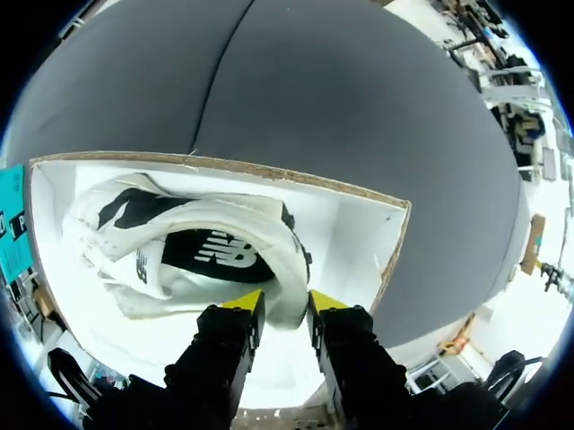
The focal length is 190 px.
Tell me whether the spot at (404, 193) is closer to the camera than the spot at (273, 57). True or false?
false

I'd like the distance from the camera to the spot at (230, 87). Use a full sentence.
The range from the camera to the spot at (230, 87) is 15.5 cm.

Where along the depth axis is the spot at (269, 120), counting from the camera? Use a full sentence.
The spot at (269, 120) lies at roughly 17.2 cm from the camera.

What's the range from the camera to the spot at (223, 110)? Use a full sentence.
Relative to the camera, the spot at (223, 110) sits at a depth of 16.1 cm.

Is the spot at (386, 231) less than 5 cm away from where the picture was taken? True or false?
false

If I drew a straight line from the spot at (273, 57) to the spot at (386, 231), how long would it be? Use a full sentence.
From the spot at (273, 57) to the spot at (386, 231) it is 20.8 cm.

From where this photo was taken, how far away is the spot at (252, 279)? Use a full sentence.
From where the picture was taken, the spot at (252, 279) is about 14.5 cm away.

